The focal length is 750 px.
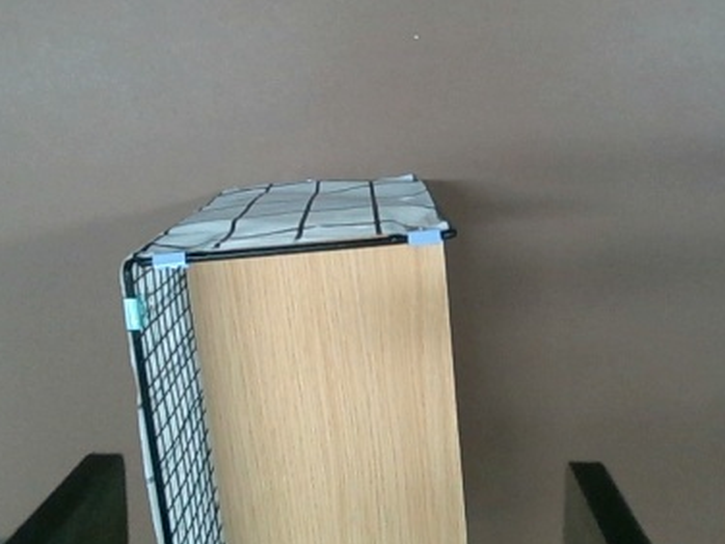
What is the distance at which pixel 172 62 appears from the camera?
0.553 meters

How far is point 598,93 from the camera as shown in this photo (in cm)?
55.4

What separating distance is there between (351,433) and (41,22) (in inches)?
14.91

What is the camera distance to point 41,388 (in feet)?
1.991

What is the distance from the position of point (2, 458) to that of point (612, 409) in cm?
49.3

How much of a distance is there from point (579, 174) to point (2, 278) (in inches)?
17.84

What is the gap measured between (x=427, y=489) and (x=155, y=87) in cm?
34.7

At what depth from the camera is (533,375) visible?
604 millimetres

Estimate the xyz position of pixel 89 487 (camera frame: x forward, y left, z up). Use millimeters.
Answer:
(139, 49, -38)

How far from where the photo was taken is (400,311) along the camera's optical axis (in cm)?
40.0

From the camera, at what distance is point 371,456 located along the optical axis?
42.9 centimetres

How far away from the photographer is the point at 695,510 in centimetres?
63.0

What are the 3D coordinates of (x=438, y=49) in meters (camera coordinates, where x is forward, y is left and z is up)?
(0.549, -0.057, 0.167)

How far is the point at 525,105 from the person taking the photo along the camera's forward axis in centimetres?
55.7

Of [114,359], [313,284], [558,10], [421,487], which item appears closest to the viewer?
[313,284]

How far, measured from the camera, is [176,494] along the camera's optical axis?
0.385 meters

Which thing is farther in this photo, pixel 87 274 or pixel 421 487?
pixel 87 274

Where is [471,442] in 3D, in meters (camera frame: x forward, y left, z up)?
(0.617, -0.089, -0.138)

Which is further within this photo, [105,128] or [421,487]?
[105,128]

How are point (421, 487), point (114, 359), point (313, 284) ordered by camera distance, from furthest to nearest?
point (114, 359)
point (421, 487)
point (313, 284)

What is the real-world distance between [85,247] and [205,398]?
0.219 metres

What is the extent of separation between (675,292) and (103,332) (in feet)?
1.487
